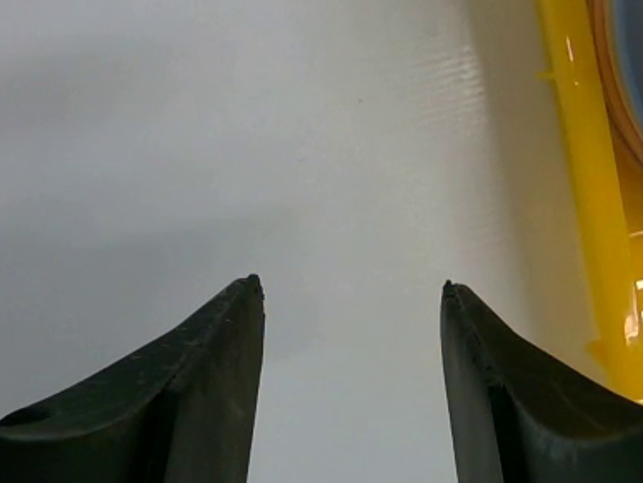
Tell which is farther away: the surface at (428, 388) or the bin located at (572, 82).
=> The surface at (428, 388)
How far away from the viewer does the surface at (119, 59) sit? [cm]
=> Roughly 27.1 cm
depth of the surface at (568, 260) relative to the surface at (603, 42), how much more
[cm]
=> Roughly 6.9 cm
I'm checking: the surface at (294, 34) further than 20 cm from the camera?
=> Yep
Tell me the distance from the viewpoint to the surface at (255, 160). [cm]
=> Roughly 27.9 cm
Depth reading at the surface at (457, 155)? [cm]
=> Roughly 27.7 cm
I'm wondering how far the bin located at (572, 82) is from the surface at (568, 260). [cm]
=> Roughly 10.0 cm
